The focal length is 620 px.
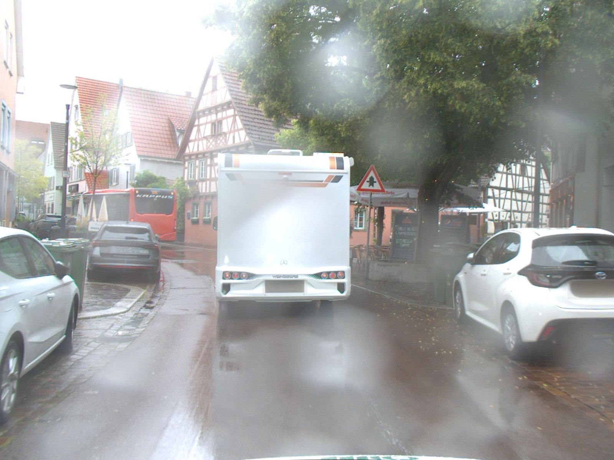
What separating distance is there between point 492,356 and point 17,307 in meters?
5.09

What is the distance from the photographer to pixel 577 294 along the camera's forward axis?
6.71 metres

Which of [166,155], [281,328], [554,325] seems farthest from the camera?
[166,155]

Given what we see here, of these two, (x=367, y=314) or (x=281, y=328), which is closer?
(x=281, y=328)

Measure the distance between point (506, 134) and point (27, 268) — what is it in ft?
35.2

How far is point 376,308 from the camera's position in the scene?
396 inches

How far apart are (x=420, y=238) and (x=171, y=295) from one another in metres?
6.91

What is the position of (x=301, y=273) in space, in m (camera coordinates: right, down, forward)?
(-0.09, 0.68, 10.00)

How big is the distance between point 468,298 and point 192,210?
32256 millimetres

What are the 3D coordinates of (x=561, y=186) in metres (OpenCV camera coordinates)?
(8.85, -1.45, 21.18)

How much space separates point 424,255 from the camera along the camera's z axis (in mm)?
16908

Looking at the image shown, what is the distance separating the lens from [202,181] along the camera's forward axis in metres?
38.7

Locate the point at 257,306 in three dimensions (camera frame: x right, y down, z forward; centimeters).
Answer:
(-78, 115, 984)

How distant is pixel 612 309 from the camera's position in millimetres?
6599

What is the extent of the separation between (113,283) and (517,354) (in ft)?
35.1

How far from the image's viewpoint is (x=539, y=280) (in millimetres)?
6781

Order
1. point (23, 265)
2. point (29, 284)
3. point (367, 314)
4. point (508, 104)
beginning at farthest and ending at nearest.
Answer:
point (508, 104)
point (367, 314)
point (29, 284)
point (23, 265)

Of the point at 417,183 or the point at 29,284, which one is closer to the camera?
the point at 29,284

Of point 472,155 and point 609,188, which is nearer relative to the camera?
point 472,155

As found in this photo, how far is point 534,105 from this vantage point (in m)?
12.4

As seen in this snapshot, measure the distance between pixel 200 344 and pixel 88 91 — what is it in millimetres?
60368

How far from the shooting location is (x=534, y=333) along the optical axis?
6715 mm

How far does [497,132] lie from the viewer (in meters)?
14.5
